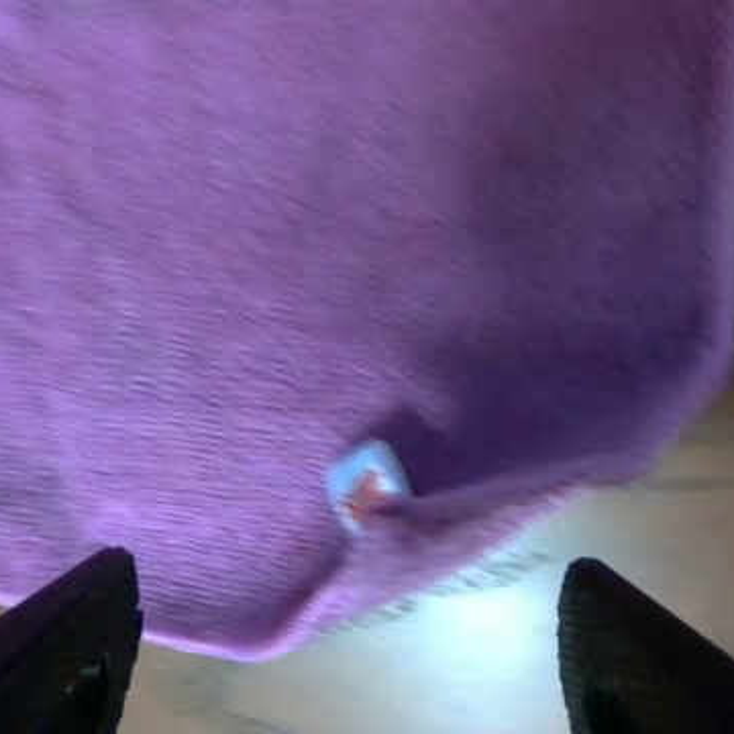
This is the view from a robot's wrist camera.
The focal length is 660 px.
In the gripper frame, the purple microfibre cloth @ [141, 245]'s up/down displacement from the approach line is 3 cm up.
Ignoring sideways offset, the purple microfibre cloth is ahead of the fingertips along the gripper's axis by 7 cm.
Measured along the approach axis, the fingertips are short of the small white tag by 4 cm.
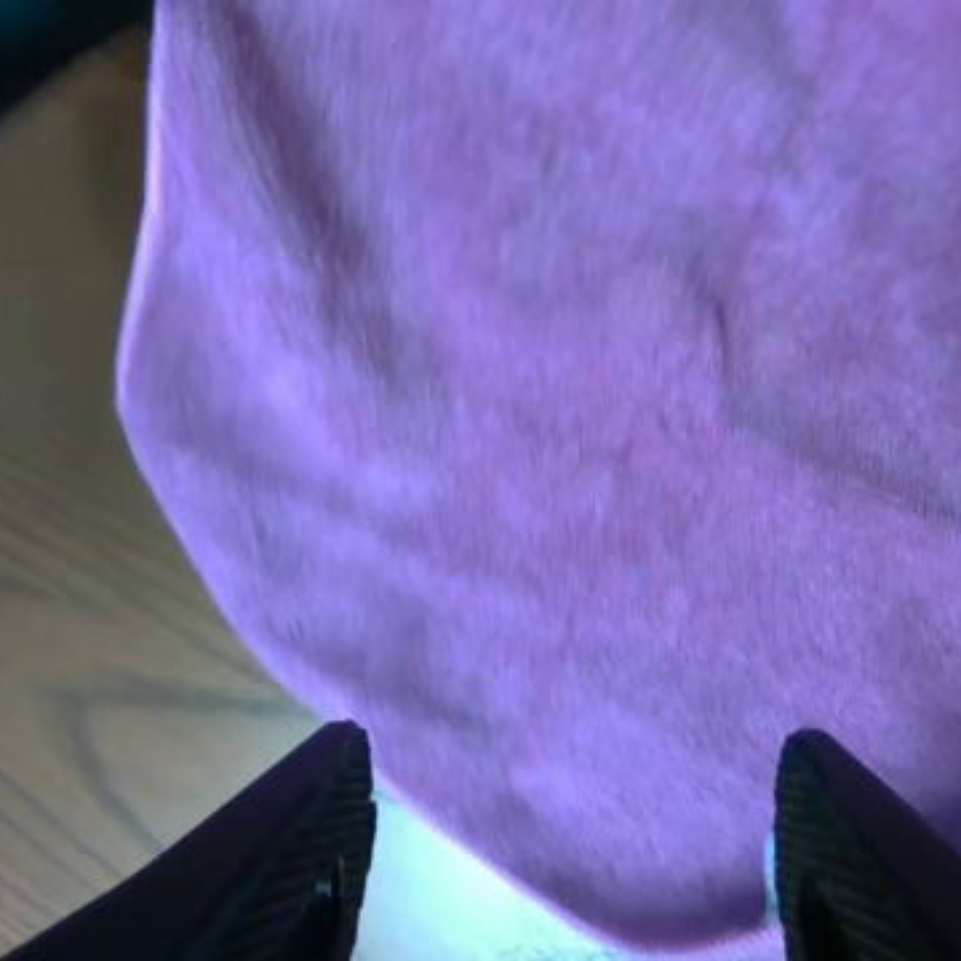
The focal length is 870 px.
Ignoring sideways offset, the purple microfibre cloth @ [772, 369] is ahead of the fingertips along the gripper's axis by 15 cm.
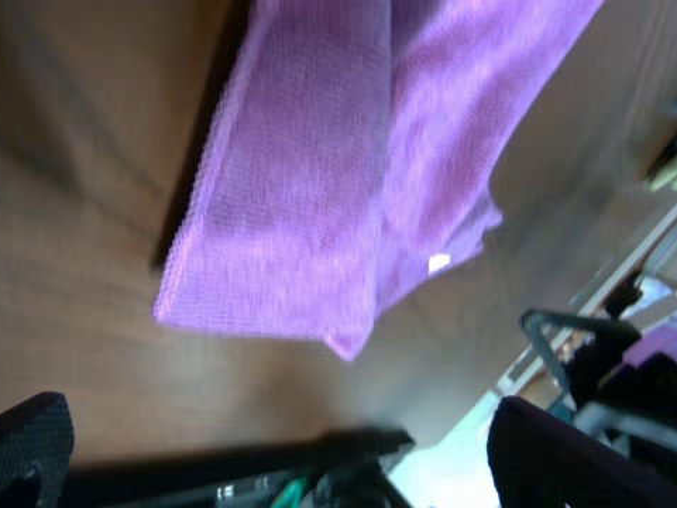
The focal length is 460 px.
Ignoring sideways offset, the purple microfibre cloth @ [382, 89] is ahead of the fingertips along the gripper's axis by 6 cm.
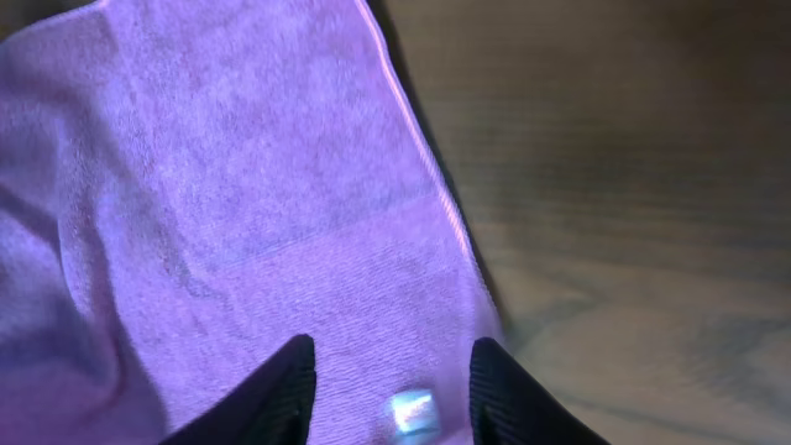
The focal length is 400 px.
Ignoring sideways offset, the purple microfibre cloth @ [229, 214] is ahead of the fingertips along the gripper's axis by 13 cm.
